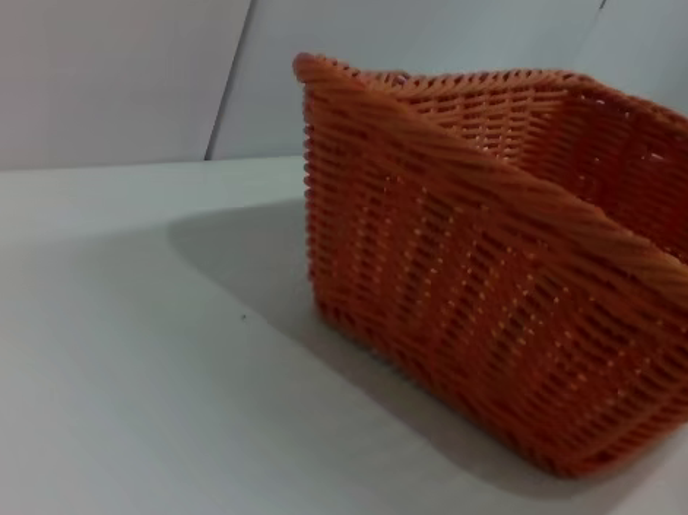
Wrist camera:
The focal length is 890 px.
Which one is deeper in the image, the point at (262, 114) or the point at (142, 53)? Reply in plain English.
The point at (262, 114) is further.
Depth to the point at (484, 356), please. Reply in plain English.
It's about 30.6 centimeters away.
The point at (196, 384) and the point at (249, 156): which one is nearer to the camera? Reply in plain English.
The point at (196, 384) is nearer the lens.
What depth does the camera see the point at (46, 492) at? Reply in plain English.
About 22.7 centimeters from the camera.
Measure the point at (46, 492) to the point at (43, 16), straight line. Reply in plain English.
Estimated: 20.7 centimeters.
